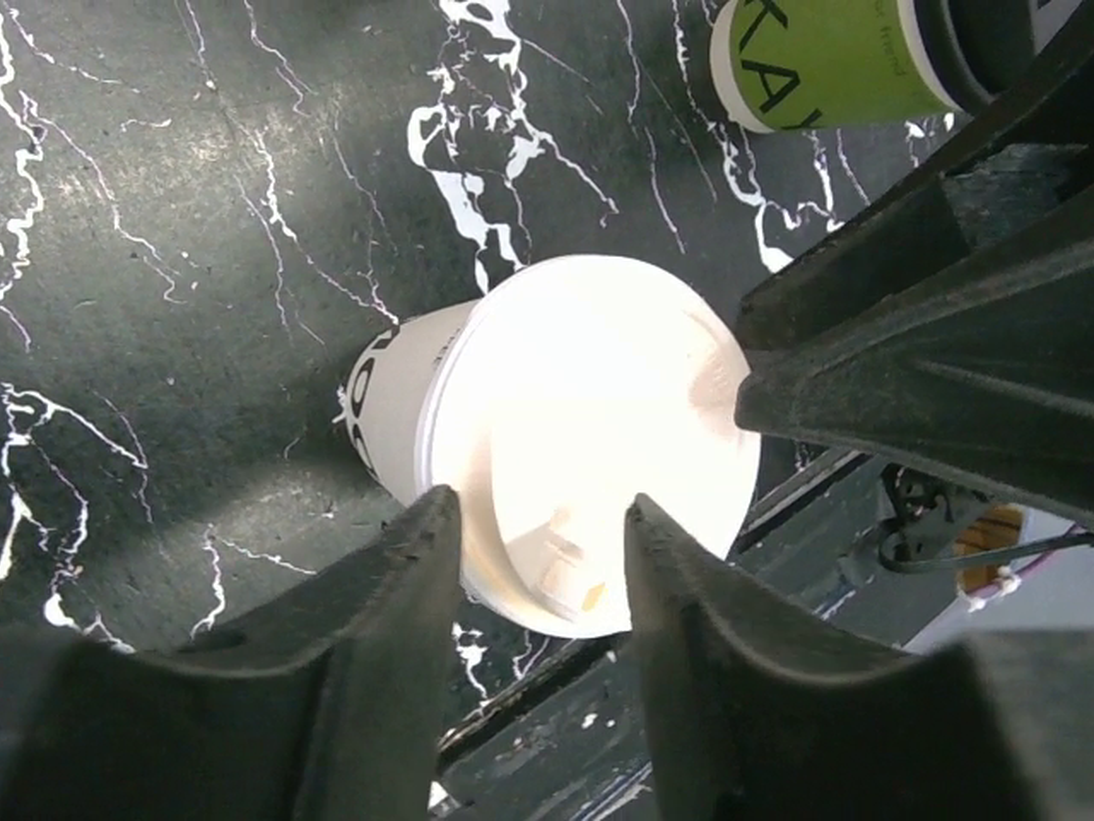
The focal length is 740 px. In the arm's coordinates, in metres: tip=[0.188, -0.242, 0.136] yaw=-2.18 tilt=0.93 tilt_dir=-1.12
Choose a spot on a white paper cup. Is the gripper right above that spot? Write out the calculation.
White paper cup: pixel (541, 397)
Going straight down, the gripper lands at: (535, 504)
Offset right in the image ≈ 0.004 m
Offset up in the image ≈ 0.021 m
Image right, in the arm's axes = (cos(yaw), sin(yaw)) = (cos(-2.18), sin(-2.18)) = (-0.572, -0.820)
Image up, in the arm's axes = (-sin(yaw), cos(yaw)) = (0.820, -0.572)
Move = offset right · image right + offset up · image up = 0.004 · (-0.572, -0.820) + 0.021 · (0.820, -0.572) = (0.015, -0.015) m
New position = tip + move = (0.188, -0.242) + (0.015, -0.015) = (0.203, -0.257) m
Length of the move = √(0.015² + (-0.015)²) = 0.021 m
Lined up (within 0.02 m)? 0.021 ≥ 0.02, so no
